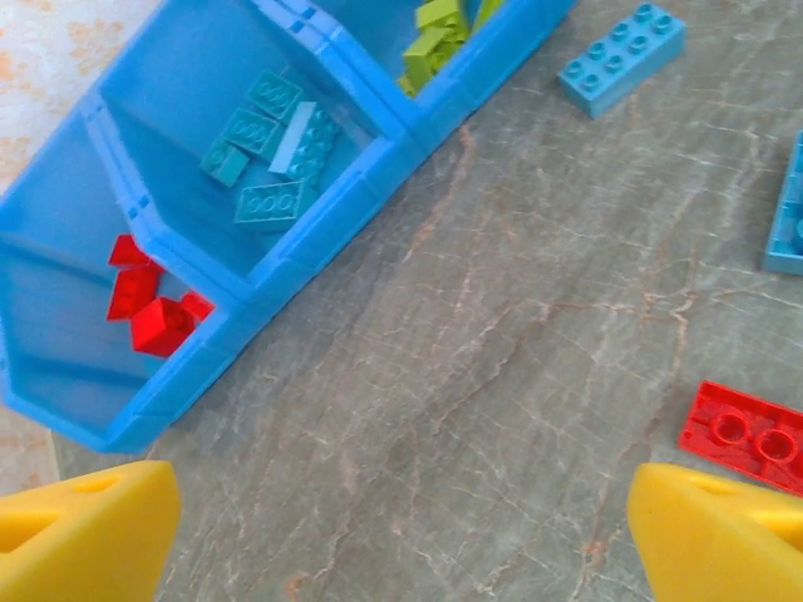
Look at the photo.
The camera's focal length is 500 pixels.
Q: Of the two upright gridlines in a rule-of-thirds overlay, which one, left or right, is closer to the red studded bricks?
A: Right.
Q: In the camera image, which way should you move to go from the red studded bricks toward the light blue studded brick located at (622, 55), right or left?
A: Left.
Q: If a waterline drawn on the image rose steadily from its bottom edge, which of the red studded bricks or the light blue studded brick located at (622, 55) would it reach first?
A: The red studded bricks.
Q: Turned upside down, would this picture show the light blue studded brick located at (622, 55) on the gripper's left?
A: Yes.
